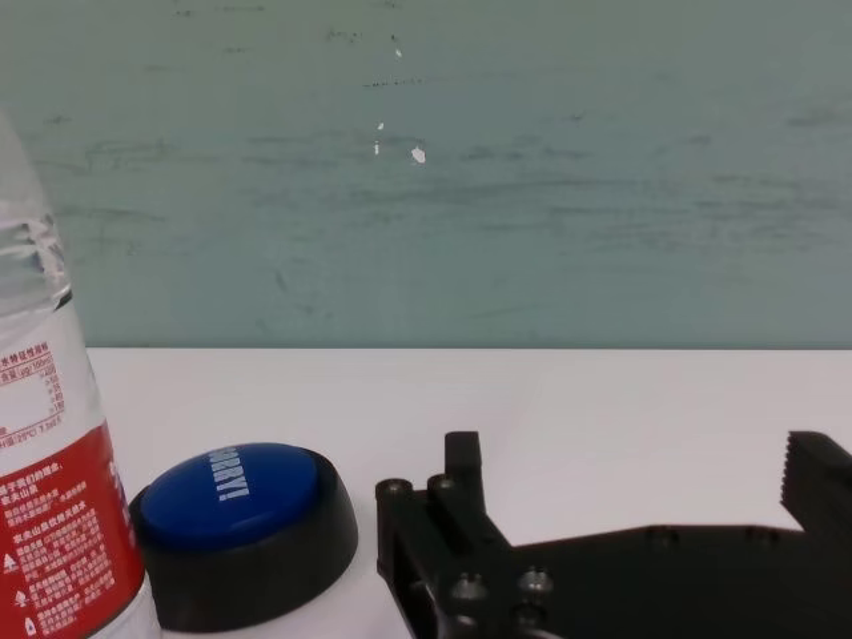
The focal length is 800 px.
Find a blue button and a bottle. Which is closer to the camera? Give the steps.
Blue button: at (234, 495), depth ~ 28.6 cm
Bottle: at (72, 585), depth ~ 21.6 cm
Depths: 21.6 < 28.6
Answer: bottle
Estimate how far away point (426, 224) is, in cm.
49.5
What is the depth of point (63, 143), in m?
0.541
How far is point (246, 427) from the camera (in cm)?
43.6
